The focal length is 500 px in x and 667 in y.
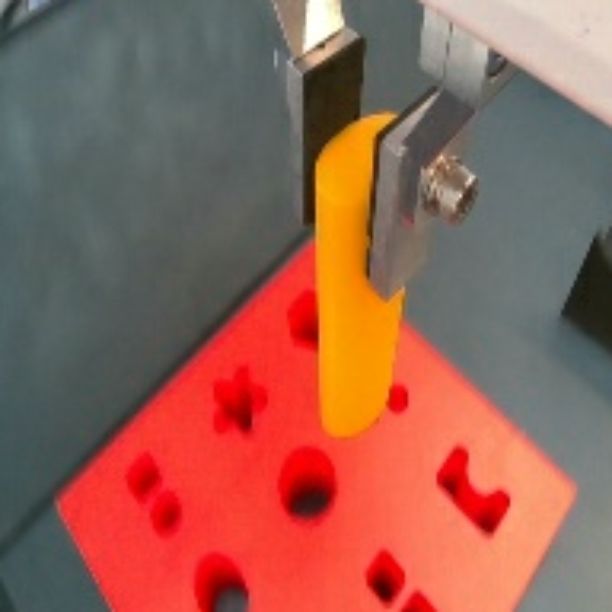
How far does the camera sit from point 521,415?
1.226 feet

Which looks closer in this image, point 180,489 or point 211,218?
point 180,489

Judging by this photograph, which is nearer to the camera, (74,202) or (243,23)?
(74,202)

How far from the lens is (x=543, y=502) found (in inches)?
11.54

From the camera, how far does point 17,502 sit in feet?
1.169

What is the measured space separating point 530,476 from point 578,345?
14.0cm

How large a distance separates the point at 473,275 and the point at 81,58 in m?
0.341

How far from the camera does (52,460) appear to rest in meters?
0.368

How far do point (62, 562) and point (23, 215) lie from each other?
18.4cm

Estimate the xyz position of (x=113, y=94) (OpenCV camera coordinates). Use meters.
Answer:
(-0.145, -0.119, 0.384)

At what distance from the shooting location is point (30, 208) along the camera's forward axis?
14.09 inches

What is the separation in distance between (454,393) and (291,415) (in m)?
0.110

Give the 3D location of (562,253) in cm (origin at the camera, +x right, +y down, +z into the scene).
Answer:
(23.4, -3.6, 44.5)

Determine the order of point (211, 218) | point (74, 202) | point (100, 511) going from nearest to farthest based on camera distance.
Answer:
point (100, 511) < point (74, 202) < point (211, 218)

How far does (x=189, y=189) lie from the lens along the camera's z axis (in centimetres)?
41.4

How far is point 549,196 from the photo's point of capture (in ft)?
1.574

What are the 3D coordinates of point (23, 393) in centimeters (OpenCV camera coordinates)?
(-20.0, 4.7, 35.7)

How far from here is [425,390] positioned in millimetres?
333

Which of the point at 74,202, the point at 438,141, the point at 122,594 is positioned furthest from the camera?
the point at 74,202

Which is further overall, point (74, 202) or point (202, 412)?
point (74, 202)

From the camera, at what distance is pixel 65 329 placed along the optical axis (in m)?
0.370

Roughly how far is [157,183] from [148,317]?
3.14 inches

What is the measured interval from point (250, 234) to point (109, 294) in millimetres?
122
